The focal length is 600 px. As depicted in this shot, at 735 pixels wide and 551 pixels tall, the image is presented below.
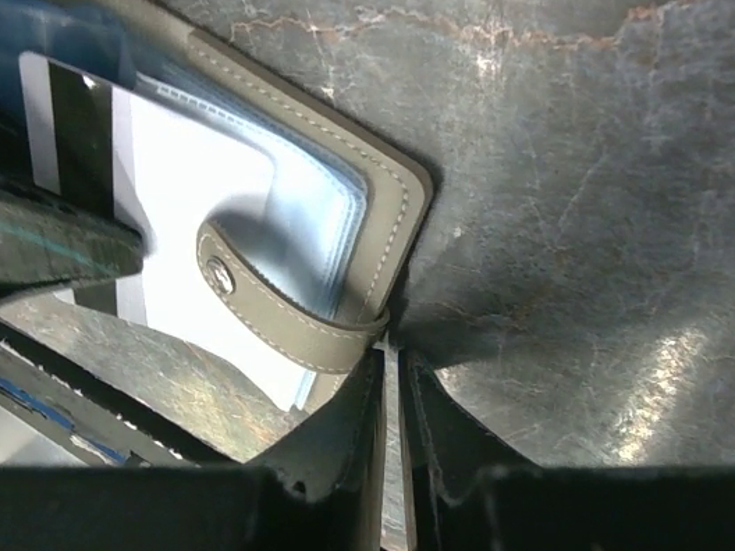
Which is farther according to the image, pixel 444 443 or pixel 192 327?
pixel 192 327

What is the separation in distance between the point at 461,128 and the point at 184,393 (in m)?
0.193

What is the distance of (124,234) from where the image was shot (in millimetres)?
150

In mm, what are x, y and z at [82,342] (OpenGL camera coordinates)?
(-133, -32, -287)

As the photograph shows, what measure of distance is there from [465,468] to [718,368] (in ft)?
0.187

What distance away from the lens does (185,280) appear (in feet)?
0.526

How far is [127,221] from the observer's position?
0.505ft

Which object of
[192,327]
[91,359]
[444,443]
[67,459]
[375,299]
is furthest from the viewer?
[67,459]

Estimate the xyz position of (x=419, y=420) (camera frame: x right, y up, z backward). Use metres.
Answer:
(0.008, -0.023, -0.094)

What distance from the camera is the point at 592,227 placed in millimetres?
100

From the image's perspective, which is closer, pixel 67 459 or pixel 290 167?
pixel 290 167

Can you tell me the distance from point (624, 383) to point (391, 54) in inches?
3.01

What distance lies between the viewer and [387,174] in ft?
0.375

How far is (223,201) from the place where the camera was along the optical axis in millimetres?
137

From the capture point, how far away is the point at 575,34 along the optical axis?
0.083 m

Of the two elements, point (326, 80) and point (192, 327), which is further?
point (192, 327)

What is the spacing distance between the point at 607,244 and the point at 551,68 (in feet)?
0.102

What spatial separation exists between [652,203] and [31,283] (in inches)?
5.34

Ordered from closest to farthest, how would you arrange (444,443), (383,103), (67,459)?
(444,443), (383,103), (67,459)

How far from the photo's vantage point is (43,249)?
0.458 ft

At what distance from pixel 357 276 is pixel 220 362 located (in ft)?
0.327

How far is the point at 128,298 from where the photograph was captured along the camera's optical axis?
0.176 m

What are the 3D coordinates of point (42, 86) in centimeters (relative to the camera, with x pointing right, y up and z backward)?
(-6.9, 4.0, -13.2)
